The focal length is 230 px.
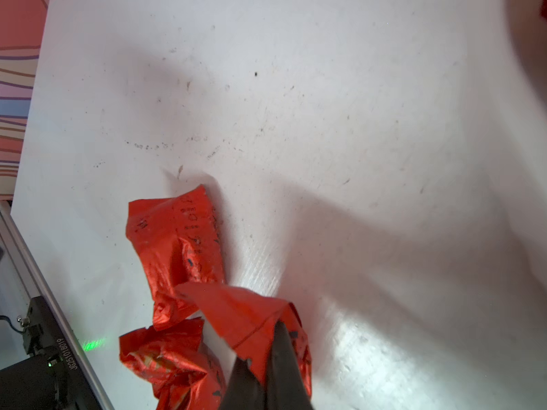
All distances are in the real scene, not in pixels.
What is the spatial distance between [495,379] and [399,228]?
67 millimetres

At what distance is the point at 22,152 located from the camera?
0.34 m

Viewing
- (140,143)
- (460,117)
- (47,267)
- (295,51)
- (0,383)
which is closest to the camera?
(460,117)

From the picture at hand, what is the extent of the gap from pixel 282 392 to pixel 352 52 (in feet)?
0.46

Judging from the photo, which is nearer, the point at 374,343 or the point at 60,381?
the point at 374,343

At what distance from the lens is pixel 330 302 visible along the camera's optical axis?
0.415 feet

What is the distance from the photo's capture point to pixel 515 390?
0.09 meters

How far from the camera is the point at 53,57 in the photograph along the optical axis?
0.29m

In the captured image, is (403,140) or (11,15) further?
(11,15)

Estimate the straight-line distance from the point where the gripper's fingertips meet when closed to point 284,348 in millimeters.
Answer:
21

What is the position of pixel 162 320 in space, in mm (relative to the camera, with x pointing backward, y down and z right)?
(-140, 66, -68)

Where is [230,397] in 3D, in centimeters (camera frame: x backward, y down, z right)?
(-5.9, 4.6, -1.1)

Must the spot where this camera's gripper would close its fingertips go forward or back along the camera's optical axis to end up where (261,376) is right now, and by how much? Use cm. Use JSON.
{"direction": "back", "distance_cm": 2.8}

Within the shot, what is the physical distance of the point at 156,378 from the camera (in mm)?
142

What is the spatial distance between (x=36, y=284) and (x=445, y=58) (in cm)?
46.9

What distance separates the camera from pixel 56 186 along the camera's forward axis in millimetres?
285

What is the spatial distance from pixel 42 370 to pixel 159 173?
0.25m

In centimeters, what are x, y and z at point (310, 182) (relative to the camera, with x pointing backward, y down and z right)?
(-12.9, -1.2, 2.1)

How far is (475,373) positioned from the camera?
99 millimetres

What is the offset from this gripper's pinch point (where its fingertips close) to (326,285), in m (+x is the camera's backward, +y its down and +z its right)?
(-0.032, -0.009, 0.029)

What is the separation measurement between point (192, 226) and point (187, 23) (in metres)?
0.15

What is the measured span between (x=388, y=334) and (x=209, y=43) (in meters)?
0.20

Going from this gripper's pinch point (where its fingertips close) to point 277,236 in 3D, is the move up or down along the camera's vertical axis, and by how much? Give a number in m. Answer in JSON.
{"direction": "up", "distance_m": 0.033}

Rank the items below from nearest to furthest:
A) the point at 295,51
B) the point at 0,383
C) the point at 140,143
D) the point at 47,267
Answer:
the point at 295,51, the point at 140,143, the point at 0,383, the point at 47,267

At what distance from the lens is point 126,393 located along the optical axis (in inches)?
8.46

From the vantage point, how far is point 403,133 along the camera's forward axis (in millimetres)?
109

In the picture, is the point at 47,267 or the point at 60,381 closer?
the point at 60,381
